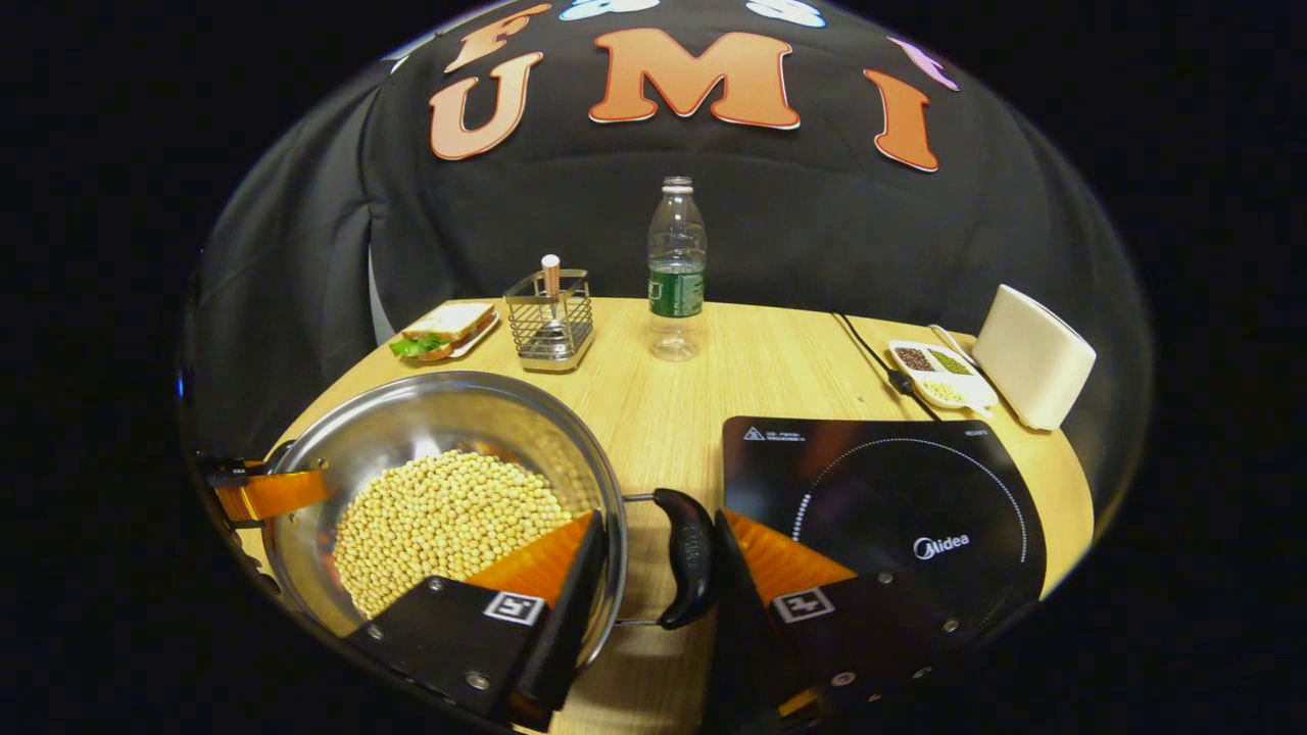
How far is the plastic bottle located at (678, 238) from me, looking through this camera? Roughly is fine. 304 millimeters.
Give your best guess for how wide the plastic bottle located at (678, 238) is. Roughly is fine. 59 millimeters.
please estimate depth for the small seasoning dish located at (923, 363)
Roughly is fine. 348 millimeters.
